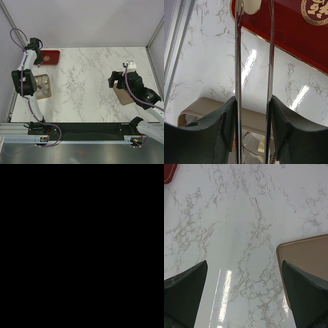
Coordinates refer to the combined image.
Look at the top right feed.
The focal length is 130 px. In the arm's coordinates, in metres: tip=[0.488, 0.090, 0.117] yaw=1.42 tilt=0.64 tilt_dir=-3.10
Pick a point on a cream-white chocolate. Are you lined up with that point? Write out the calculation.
Cream-white chocolate: pixel (252, 5)
Going straight down, the gripper lands at: (261, 78)
Error right in the image ≈ -0.012 m
Error up in the image ≈ 0.115 m
Image right, in the arm's axes = (cos(yaw), sin(yaw)) = (cos(1.42), sin(1.42)) = (0.150, 0.989)
Image up, in the arm's axes = (-sin(yaw), cos(yaw)) = (-0.989, 0.150)
Move = error right × image right + error up × image up = -0.012 × (0.150, 0.989) + 0.115 × (-0.989, 0.150) = (-0.116, 0.005) m
Target = tip + move = (0.488, 0.090) + (-0.116, 0.005) = (0.372, 0.095) m
Length of the move = √((-0.116)² + 0.005²) = 0.116 m
Lined up (within 0.02 m)? 0.116 ≥ 0.02, so no
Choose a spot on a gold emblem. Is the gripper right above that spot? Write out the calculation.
Gold emblem: pixel (320, 11)
Going straight down, the gripper lands at: (261, 78)
Error right in the image ≈ 0.089 m
Error up in the image ≈ 0.109 m
Image right, in the arm's axes = (cos(yaw), sin(yaw)) = (cos(1.42), sin(1.42)) = (0.150, 0.989)
Image up, in the arm's axes = (-sin(yaw), cos(yaw)) = (-0.989, 0.150)
Move = error right × image right + error up × image up = 0.089 × (0.150, 0.989) + 0.109 × (-0.989, 0.150) = (-0.094, 0.104) m
Target = tip + move = (0.488, 0.090) + (-0.094, 0.104) = (0.394, 0.194) m
Length of the move = √((-0.094)² + 0.104²) = 0.140 m
Lined up (within 0.02 m)? 0.140 ≥ 0.02, so no
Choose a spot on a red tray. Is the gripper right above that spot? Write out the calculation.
Red tray: pixel (307, 44)
Going straight down, the gripper lands at: (261, 78)
Error right in the image ≈ 0.075 m
Error up in the image ≈ 0.060 m
Image right, in the arm's axes = (cos(yaw), sin(yaw)) = (cos(1.42), sin(1.42)) = (0.150, 0.989)
Image up, in the arm's axes = (-sin(yaw), cos(yaw)) = (-0.989, 0.150)
Move = error right × image right + error up × image up = 0.075 × (0.150, 0.989) + 0.060 × (-0.989, 0.150) = (-0.048, 0.083) m
Target = tip + move = (0.488, 0.090) + (-0.048, 0.083) = (0.440, 0.173) m
Length of the move = √((-0.048)² + 0.083²) = 0.096 m
Lined up (within 0.02 m)? 0.096 ≥ 0.02, so no
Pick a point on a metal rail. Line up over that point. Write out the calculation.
Metal rail: pixel (172, 51)
Going straight down, the gripper lands at: (261, 78)
Error right in the image ≈ -0.179 m
Error up in the image ≈ 0.049 m
Image right, in the arm's axes = (cos(yaw), sin(yaw)) = (cos(1.42), sin(1.42)) = (0.150, 0.989)
Image up, in the arm's axes = (-sin(yaw), cos(yaw)) = (-0.989, 0.150)
Move = error right × image right + error up × image up = -0.179 × (0.150, 0.989) + 0.049 × (-0.989, 0.150) = (-0.075, -0.170) m
Target = tip + move = (0.488, 0.090) + (-0.075, -0.170) = (0.413, -0.080) m
Length of the move = √((-0.075)² + (-0.170)²) = 0.186 m
Lined up already (within 0.02 m)? 0.186 ≥ 0.02, so no
